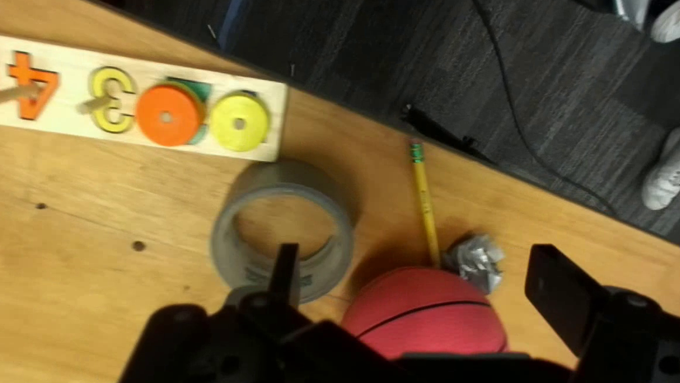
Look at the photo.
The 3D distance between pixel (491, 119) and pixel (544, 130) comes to 6.6 in.
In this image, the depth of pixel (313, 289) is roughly 11.3 in.
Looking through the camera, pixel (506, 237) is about 13.5 in away.
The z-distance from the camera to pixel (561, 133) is 50.0 in.
